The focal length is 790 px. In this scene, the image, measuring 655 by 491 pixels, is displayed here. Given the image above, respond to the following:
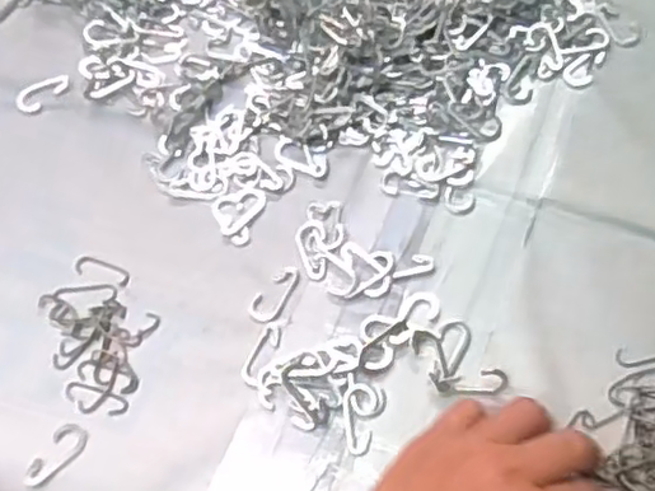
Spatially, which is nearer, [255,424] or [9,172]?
[255,424]

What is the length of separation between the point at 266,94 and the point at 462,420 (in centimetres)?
26.5

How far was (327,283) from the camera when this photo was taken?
17.98 inches

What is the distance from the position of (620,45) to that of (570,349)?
0.222 m

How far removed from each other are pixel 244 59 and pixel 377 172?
132 mm

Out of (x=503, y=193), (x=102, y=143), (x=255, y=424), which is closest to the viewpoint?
(x=255, y=424)

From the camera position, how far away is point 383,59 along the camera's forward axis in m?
0.516

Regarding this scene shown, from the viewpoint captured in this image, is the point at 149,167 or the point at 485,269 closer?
the point at 485,269

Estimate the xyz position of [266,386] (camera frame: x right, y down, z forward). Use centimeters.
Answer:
(-3.3, 7.6, 43.0)

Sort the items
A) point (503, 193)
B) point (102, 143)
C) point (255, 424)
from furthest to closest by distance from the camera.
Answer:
point (102, 143), point (503, 193), point (255, 424)

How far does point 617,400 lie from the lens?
1.338 ft

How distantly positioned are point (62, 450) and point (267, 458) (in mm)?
110

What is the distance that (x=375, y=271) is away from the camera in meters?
0.454

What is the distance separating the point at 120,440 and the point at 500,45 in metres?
0.340

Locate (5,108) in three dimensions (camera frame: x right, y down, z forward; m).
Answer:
(-0.218, -0.093, 0.551)

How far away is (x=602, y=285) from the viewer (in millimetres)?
445

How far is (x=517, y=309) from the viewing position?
0.439 m

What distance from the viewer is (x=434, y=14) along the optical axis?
0.526 meters

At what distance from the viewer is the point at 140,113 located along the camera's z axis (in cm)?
53.3

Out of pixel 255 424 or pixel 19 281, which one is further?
pixel 19 281

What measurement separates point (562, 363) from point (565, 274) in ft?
0.182

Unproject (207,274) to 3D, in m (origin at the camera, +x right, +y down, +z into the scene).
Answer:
(-0.070, 0.017, 0.469)

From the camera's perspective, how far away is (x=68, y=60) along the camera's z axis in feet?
1.832
